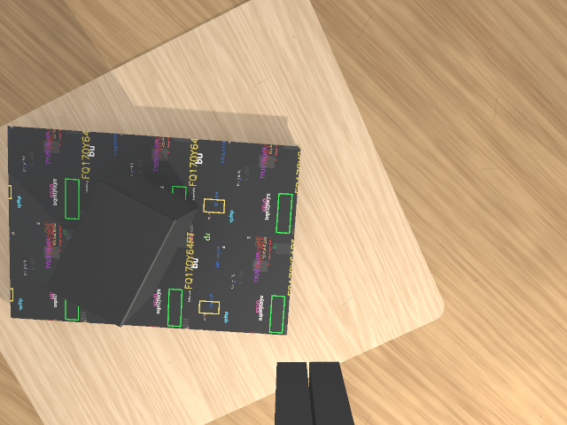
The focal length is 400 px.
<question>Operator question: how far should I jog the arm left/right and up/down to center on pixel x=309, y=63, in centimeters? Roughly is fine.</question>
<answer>right: 1; up: 14</answer>
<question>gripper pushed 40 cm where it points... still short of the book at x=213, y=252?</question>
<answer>Nope.</answer>
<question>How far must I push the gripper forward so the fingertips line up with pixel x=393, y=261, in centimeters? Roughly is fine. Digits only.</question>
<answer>19</answer>
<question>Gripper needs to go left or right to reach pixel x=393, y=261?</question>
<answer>right</answer>
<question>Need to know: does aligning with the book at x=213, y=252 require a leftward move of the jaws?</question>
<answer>Yep.</answer>
